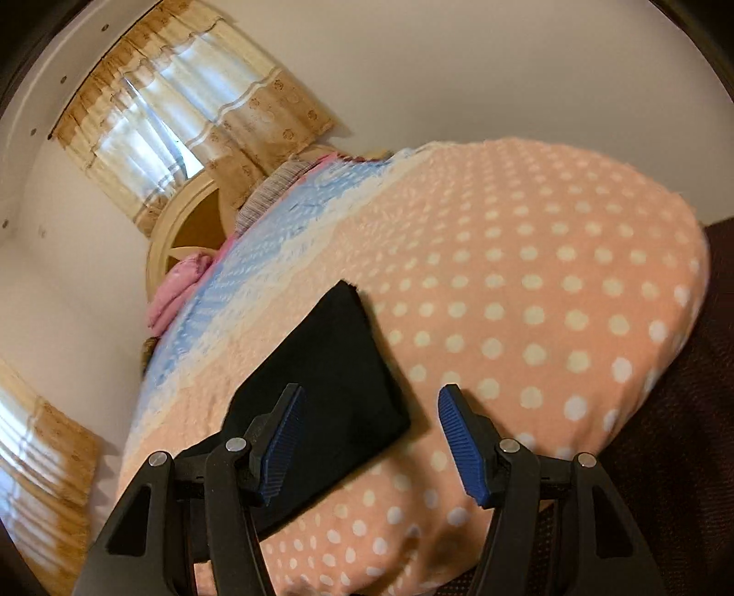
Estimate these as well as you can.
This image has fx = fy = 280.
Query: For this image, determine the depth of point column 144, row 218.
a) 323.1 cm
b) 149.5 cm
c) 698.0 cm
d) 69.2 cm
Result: b)
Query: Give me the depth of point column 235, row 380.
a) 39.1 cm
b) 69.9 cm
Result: a)
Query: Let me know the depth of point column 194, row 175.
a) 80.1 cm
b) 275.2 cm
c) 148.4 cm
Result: c)
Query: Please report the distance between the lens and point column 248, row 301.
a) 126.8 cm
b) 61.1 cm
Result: b)
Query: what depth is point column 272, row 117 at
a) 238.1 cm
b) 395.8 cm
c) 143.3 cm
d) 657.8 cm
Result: c)
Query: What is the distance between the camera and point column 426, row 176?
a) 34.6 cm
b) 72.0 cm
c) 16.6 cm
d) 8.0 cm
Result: a)
